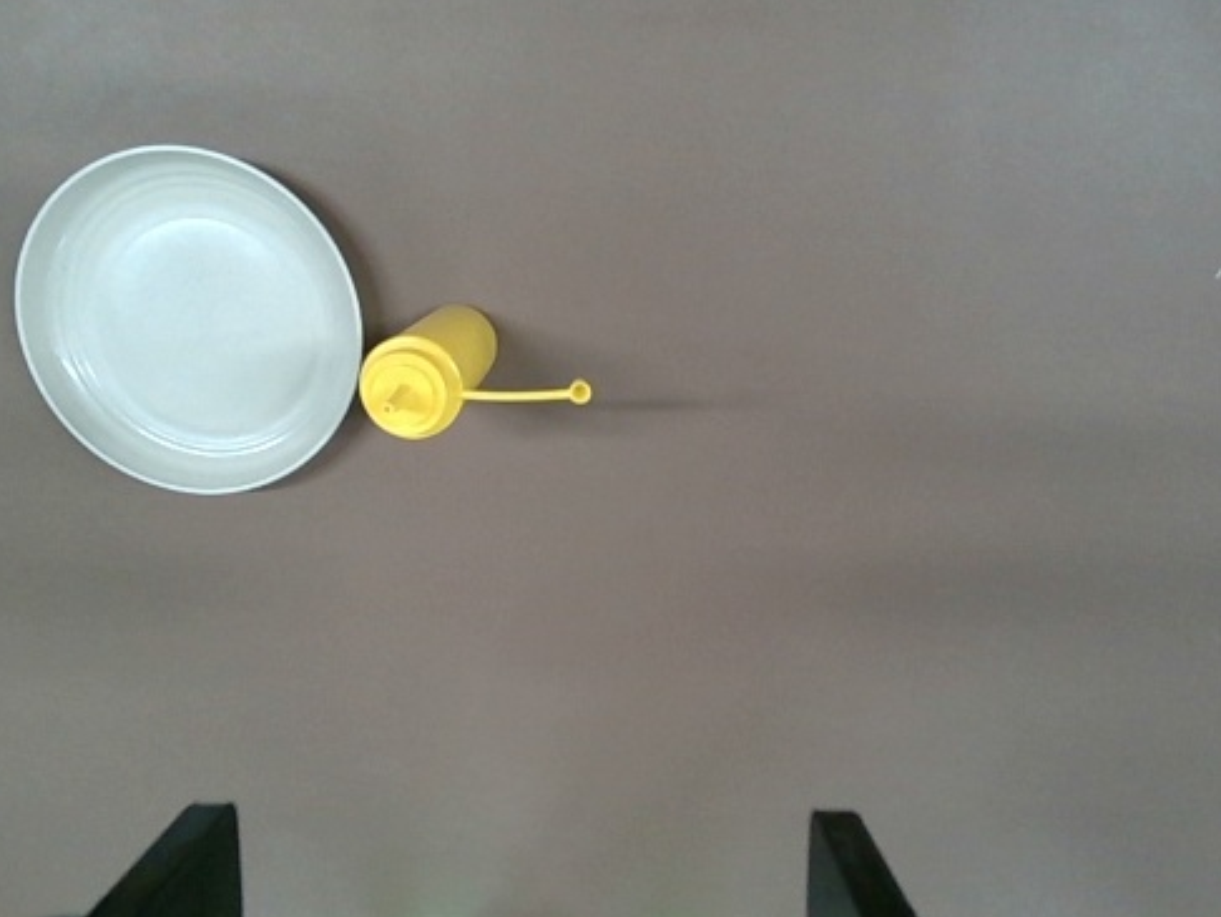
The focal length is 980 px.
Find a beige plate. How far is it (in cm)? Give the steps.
Pixel: (189, 320)
Edges: (188, 146), (188, 493)
Size in the image = 493 - 146 = 347 px
Actual size ~ 19.8 cm
Distance = focal length * actual size / size in the image = 980 * 19.8 / 347 = 55.9 cm
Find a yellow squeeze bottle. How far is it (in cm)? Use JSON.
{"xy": [428, 373], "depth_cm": 42.7}
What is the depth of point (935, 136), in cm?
53.2
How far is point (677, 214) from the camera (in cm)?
54.7
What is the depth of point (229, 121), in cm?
53.6
